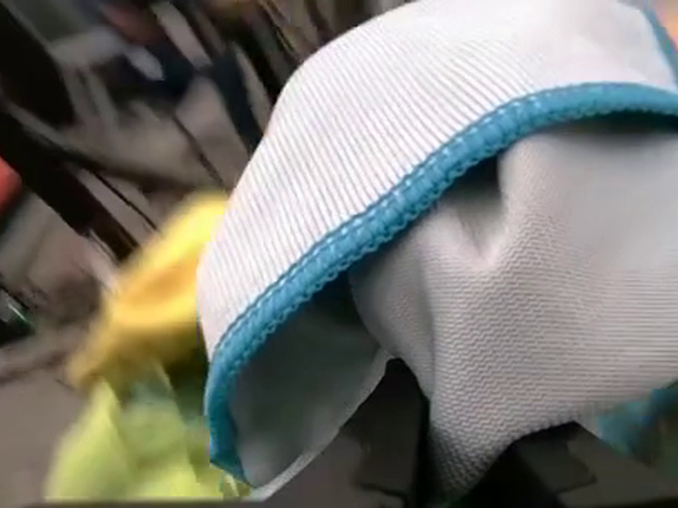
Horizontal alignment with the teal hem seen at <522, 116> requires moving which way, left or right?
It's right for the teal hem seen at <522, 116>.

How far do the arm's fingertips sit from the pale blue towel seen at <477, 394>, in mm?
About 32 mm from the pale blue towel seen at <477, 394>.

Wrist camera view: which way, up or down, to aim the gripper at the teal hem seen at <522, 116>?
Up, toward the teal hem seen at <522, 116>.

